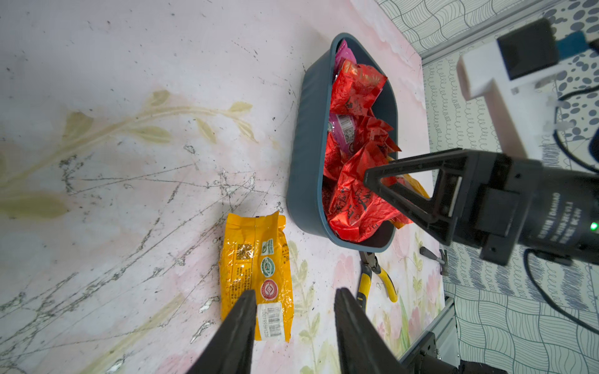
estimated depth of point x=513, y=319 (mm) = 537
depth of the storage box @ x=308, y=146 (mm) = 231
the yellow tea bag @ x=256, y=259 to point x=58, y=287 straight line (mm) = 125
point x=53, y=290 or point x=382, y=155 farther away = point x=382, y=155
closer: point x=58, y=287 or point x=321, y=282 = point x=58, y=287
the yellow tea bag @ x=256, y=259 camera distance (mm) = 185
